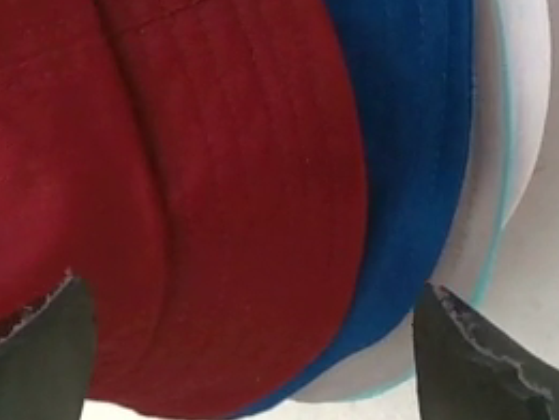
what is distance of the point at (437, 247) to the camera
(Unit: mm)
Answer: 218 millimeters from the camera.
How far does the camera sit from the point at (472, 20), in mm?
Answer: Close to 203 millimeters.
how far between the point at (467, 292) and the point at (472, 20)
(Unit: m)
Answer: Around 0.079 meters.
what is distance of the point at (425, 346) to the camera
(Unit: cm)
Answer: I'd say 13.4 centimeters.
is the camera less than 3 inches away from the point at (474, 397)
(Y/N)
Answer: N
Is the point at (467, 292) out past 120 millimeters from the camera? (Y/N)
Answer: Y
